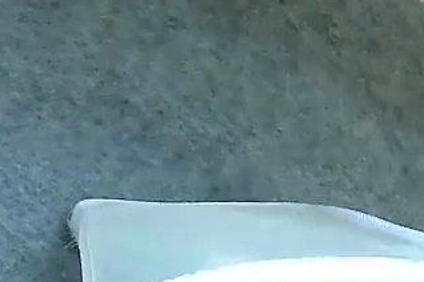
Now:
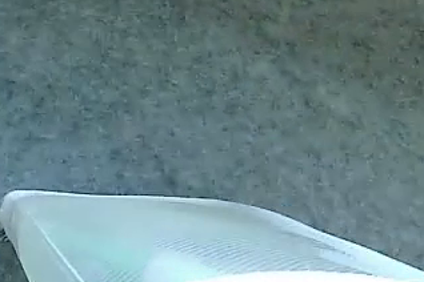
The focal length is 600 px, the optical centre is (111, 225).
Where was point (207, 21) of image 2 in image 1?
[319, 73]
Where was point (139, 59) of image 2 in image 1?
[248, 99]
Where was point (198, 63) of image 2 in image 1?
[304, 112]
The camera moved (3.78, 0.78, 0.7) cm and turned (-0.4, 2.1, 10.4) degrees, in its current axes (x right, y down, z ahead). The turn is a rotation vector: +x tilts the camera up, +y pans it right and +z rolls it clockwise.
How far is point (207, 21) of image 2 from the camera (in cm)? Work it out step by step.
In image 1: (319, 73)
Lens distortion: small
Corrected for the turn = (319, 73) rotated by (0.4, -2.1, -10.4) degrees = (264, 37)
Parallax in x = 264 - 207 = 57 px
Pixels from centre = 264 - 111 = 153 px
Depth = (focal length · move right - pixels from centre · move ahead) / parallax = (600 · 3.78 - 153 · 0.7) / 57 = (2268 - 107.1) / 57 = 2160.9 / 57 = 37.9 cm
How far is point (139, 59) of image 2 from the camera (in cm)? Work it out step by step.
In image 1: (248, 99)
Lens distortion: small
Corrected for the turn = (248, 99) rotated by (0.4, -2.1, -10.4) degrees = (200, 75)
Parallax in x = 200 - 139 = 61 px
Pixels from centre = 200 - 111 = 89 px
Depth = (focal length · move right - pixels from centre · move ahead) / parallax = (600 · 3.78 - 89 · 0.7) / 61 = (2268 - 62.3) / 61 = 2205.7 / 61 = 36.2 cm
